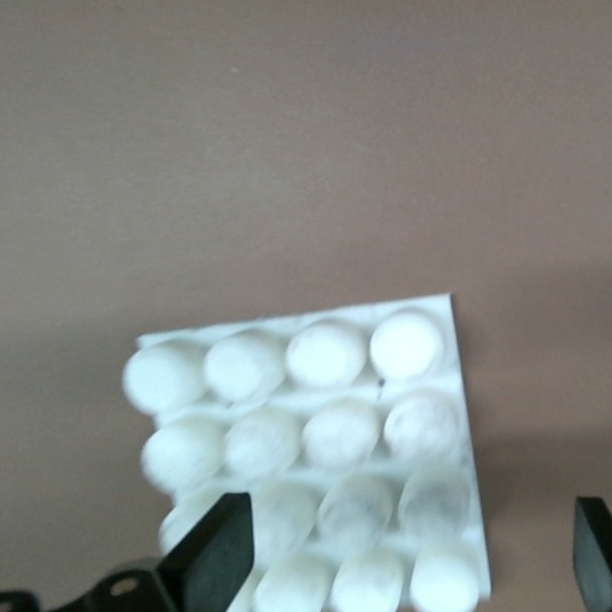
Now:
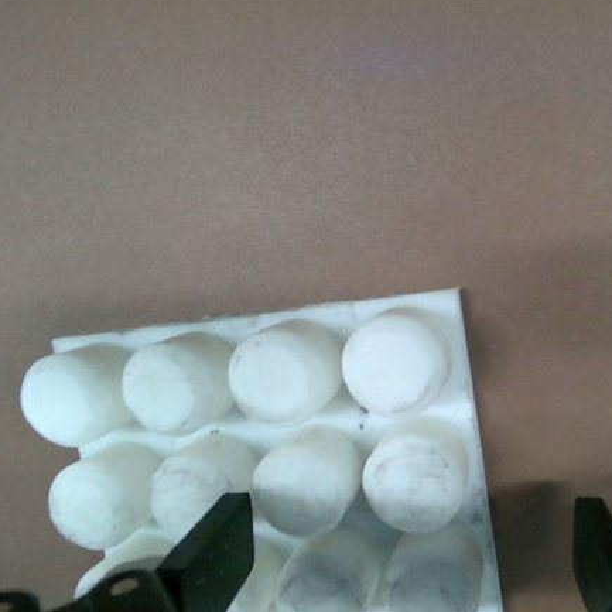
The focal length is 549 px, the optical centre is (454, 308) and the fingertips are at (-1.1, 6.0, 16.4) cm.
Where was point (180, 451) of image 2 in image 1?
[245, 416]
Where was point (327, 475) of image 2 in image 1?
[358, 428]
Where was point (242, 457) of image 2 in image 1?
[289, 422]
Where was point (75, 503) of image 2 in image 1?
[164, 458]
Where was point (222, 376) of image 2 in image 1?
[281, 359]
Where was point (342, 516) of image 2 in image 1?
[369, 458]
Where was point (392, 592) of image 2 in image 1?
[406, 511]
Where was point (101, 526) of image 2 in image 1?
[183, 475]
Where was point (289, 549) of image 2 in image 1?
[329, 486]
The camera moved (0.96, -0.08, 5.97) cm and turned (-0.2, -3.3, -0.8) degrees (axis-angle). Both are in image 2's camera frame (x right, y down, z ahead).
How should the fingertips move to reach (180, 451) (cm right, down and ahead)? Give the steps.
In image 1: (245, 416)
Lens distortion: small
With the camera's turn undone = (245, 416) rotated by (0.2, 3.3, 0.8) degrees = (279, 409)
Disparity in x = 279 - 180 = 99 px
Pixels from centre = 279 - 454 = -175 px
Depth = (focal length * move right - pixels from centre * move ahead) / disparity = (549 * 0.96 - (-175) * 5.97) / 99 = (527.04 - (-1044.75)) / 99 = 1571.79 / 99 = 15.9 cm
Right of the camera = (x - centre x) * depth / focal length = (180 - 454) * 15.9 / 549 = -7.9 cm
Down from the camera = (y - centre y) * depth / focal length = (451 - 308) * 15.9 / 549 = 4.1 cm
Offset = (right, down, depth) - fingertips = (-7.9, 4.1, 15.9) - (-1.1, 6.0, 16.4) = (-6.8, -1.9, -0.5) cm
Between the fingers? no
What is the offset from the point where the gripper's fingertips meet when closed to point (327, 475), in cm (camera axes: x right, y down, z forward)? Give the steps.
In image 1: (358, 428)
Lens distortion: small
With the camera's turn undone = (358, 428) rotated by (0.2, 3.3, 0.8) degrees = (389, 424)
Disparity in x = 389 - 327 = 62 px
Pixels from centre = 389 - 454 = -65 px
Depth = (focal length * move right - pixels from centre * move ahead) / disparity = (549 * 0.96 - (-65) * 5.97) / 62 = (527.04 - (-388.05)) / 62 = 915.09 / 62 = 14.8 cm
Right of the camera = (x - centre x) * depth / focal length = (327 - 454) * 14.8 / 549 = -3.4 cm
Down from the camera = (y - centre y) * depth / focal length = (475 - 308) * 14.8 / 549 = 4.5 cm
Offset = (right, down, depth) - fingertips = (-3.4, 4.5, 14.8) - (-1.1, 6.0, 16.4) = (-2.3, -1.5, -1.6) cm
Between the fingers? maybe
